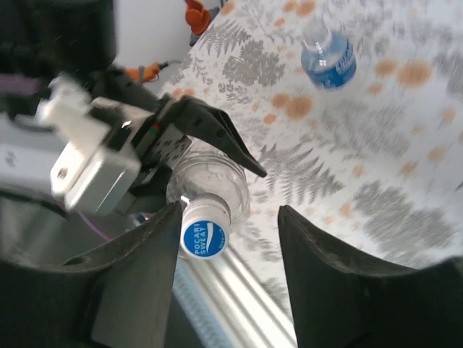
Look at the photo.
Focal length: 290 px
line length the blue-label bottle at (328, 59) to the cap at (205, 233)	29 cm
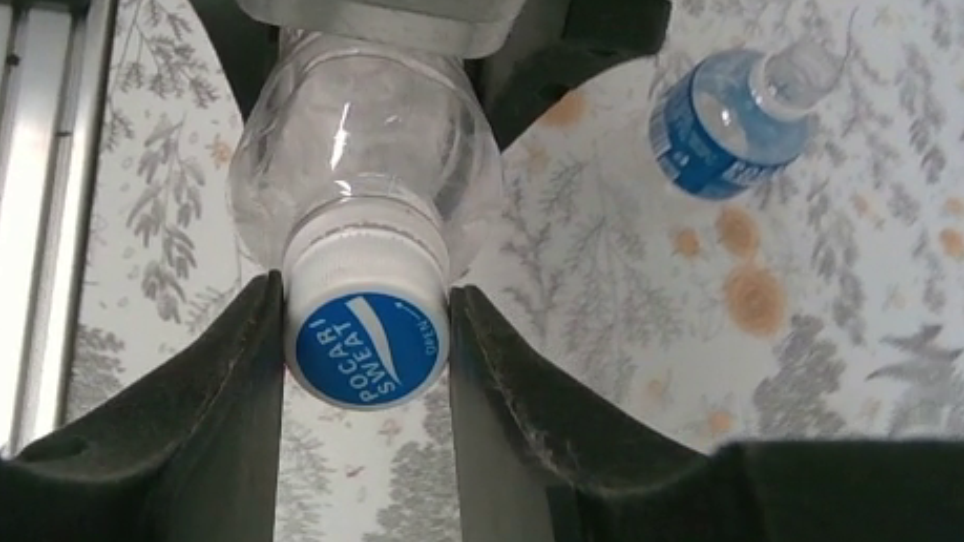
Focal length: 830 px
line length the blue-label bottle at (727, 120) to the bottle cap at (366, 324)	29 cm
